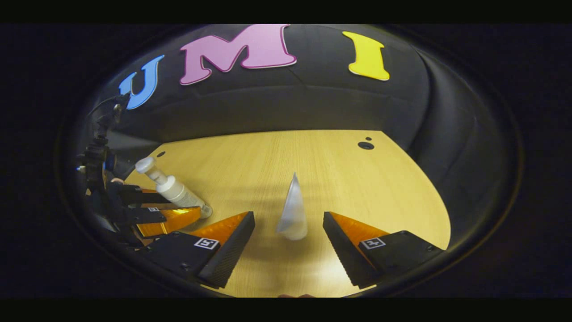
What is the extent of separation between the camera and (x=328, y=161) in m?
0.39

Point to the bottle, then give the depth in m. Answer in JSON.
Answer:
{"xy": [172, 188], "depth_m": 0.161}

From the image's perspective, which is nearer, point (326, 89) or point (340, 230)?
point (340, 230)

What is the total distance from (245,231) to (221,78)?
1.622ft

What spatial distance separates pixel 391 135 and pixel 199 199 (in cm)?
81.9

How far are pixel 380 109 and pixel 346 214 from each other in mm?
518

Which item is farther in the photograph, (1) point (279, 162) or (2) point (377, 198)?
(1) point (279, 162)

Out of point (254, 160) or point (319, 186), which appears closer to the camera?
point (319, 186)

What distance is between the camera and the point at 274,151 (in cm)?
44.0

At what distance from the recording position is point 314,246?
19.8cm

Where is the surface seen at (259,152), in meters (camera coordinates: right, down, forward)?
(-0.085, -0.044, 0.439)

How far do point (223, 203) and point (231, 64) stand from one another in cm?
46.3

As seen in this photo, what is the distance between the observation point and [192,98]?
0.39 meters

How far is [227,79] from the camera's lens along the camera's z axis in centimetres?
36.1

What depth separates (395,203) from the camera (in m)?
0.25

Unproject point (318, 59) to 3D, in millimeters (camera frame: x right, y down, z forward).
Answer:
(103, -383, 327)

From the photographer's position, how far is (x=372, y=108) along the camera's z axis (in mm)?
464

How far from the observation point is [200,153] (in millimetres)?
459
